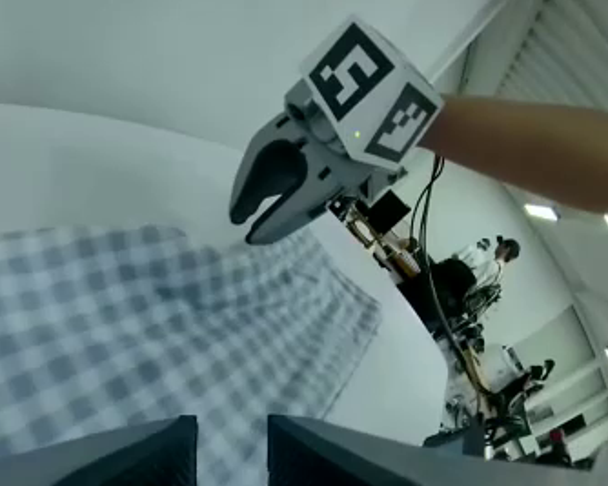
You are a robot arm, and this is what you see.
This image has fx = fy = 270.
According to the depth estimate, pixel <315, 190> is 22 cm from the camera.
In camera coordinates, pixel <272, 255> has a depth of 31 cm.
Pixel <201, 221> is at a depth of 29 cm.
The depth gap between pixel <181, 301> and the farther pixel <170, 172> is 13 cm.
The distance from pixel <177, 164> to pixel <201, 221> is 11 cm.
